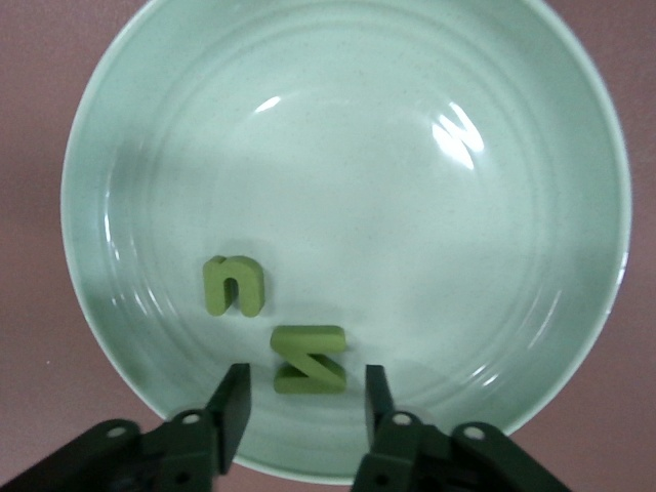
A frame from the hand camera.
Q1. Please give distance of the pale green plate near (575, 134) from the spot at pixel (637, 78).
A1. Around 40 mm, point to point.

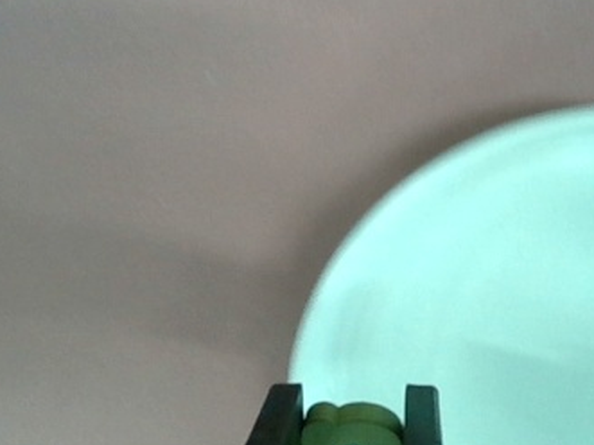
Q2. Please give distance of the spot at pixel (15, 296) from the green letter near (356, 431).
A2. Around 158 mm, point to point.

